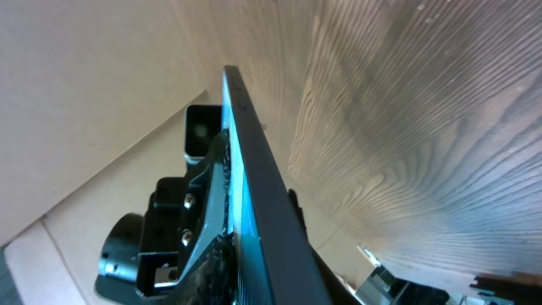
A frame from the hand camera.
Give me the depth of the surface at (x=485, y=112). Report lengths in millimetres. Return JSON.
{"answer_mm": 210}
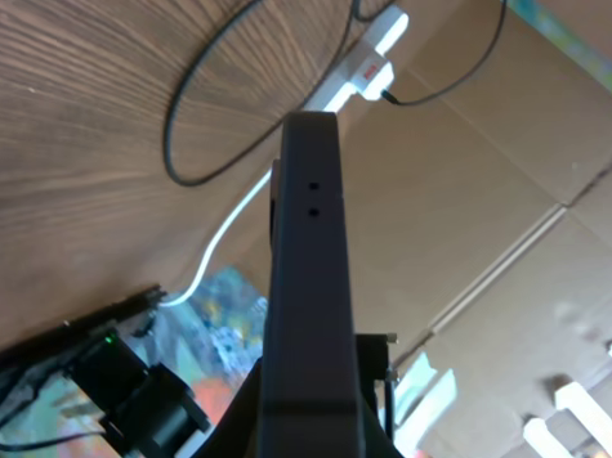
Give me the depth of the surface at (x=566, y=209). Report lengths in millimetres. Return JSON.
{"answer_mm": 860}
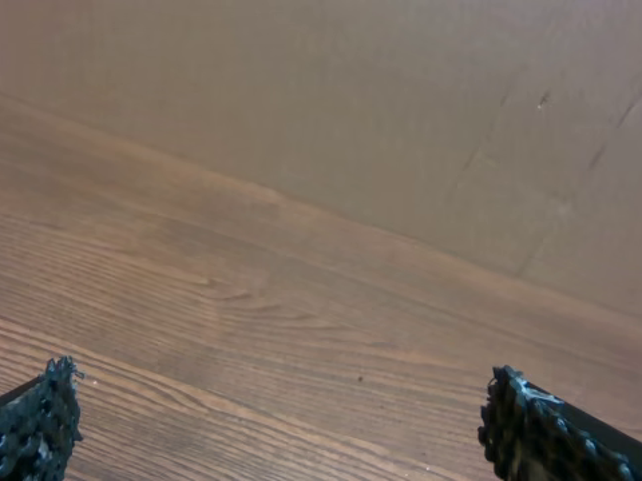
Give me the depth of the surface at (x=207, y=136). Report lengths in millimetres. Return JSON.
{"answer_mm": 596}
